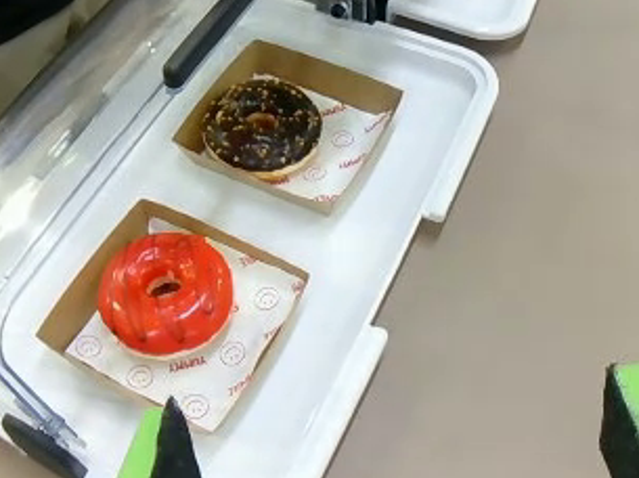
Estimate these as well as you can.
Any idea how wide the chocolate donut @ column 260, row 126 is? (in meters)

0.09 meters.

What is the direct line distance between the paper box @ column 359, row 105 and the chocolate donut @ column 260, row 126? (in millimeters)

89 millimeters.

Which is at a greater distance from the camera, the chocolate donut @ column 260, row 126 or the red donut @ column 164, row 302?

The chocolate donut.

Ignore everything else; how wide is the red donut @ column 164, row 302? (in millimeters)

89 millimeters.

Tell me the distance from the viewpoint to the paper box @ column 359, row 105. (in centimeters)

63 centimeters.

